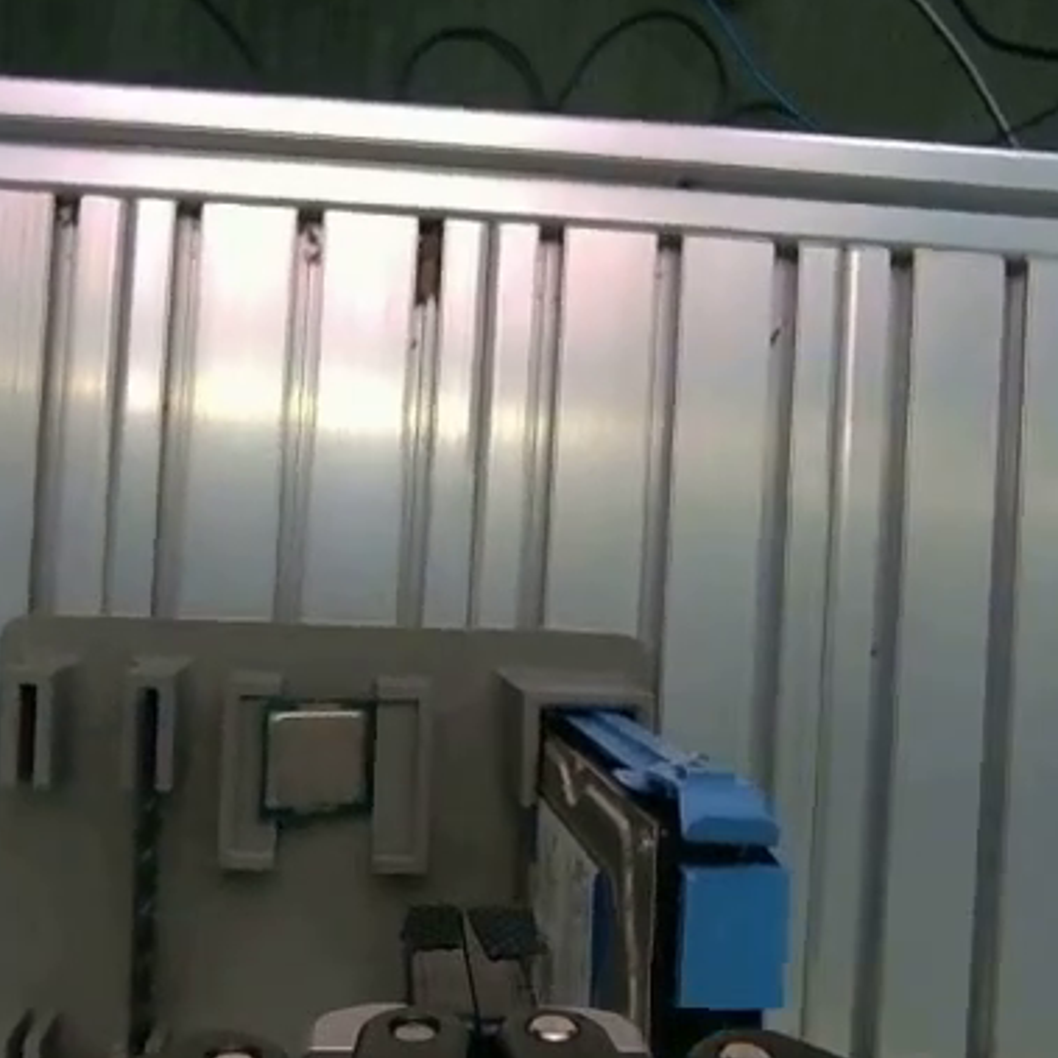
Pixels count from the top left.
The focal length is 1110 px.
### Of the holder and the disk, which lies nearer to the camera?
the disk

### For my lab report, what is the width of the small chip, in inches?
1.2 in

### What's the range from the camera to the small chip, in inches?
13.5 in

